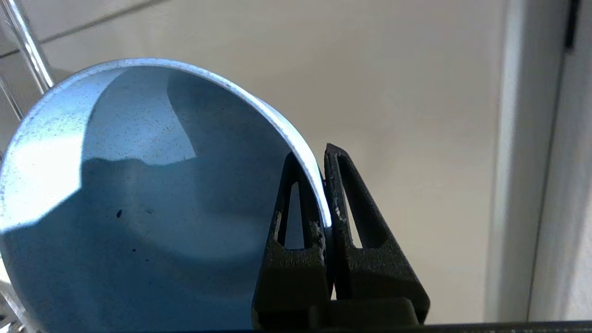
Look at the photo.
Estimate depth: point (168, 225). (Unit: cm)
approximately 16.9 centimetres
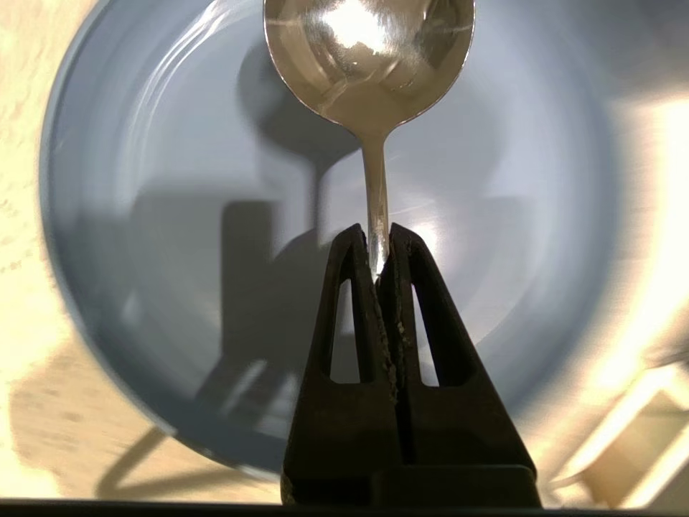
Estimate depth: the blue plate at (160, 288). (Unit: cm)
approximately 17.2 centimetres
